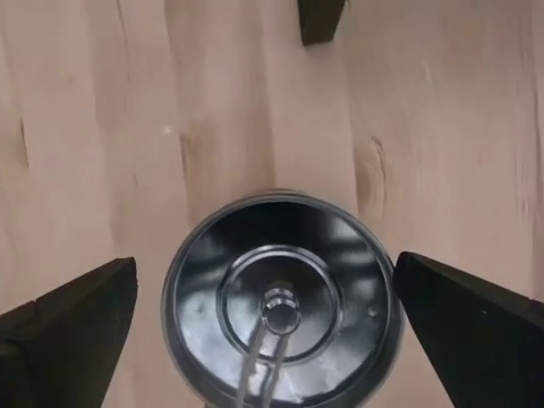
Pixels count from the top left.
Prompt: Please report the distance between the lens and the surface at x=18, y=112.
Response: It's 20.0cm away.

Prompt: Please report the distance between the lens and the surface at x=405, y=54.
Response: It's 19.5cm away.

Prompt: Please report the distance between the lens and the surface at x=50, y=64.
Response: It's 19.8cm away.

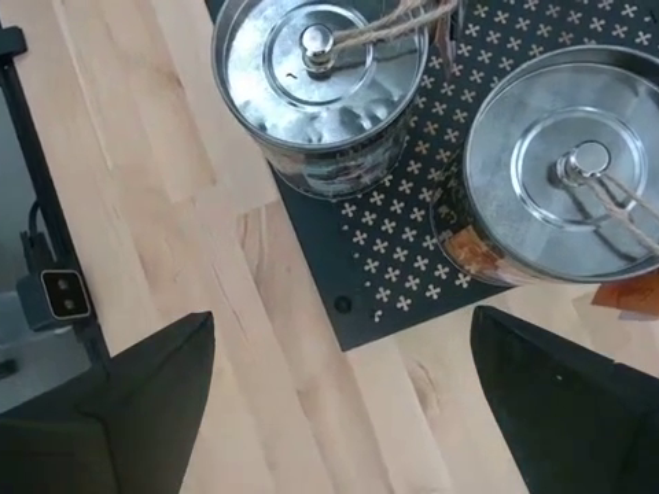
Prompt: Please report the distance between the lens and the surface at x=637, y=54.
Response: It's 14.4cm away.

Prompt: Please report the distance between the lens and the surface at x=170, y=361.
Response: It's 7.5cm away.

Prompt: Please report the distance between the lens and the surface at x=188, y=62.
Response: It's 39.9cm away.

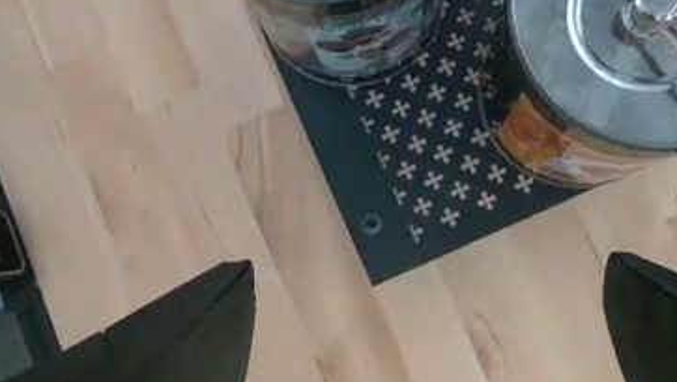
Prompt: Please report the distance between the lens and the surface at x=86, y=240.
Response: It's 40.6cm away.

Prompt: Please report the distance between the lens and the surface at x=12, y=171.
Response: It's 41.6cm away.

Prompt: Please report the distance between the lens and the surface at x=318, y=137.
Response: It's 25.0cm away.

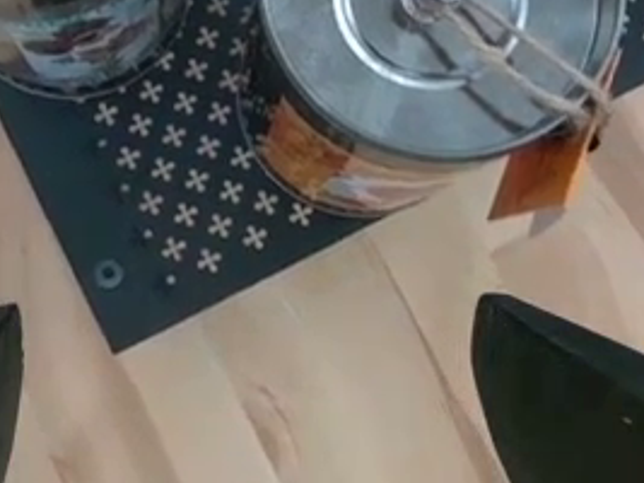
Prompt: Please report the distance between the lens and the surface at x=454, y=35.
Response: It's 17.1cm away.

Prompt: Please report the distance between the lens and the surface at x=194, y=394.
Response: It's 37.3cm away.

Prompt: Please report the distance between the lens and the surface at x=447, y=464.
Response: It's 39.2cm away.

